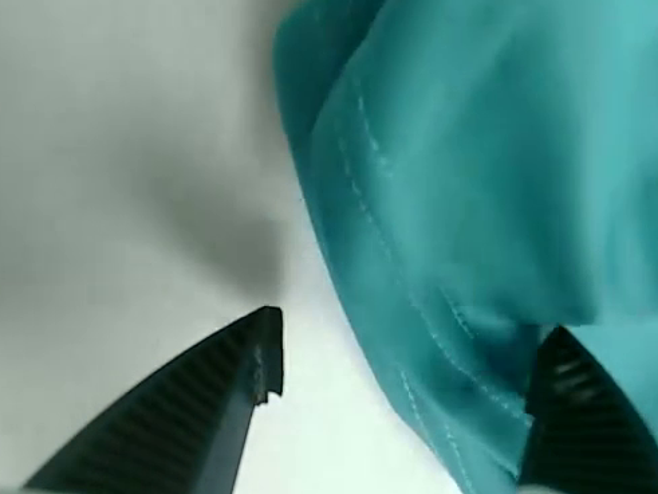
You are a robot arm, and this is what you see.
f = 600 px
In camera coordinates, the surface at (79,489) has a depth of 3.1 inches.
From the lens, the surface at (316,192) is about 4.5 inches away.
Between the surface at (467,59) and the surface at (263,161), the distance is 1.6 inches.
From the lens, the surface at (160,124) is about 4.4 inches away.
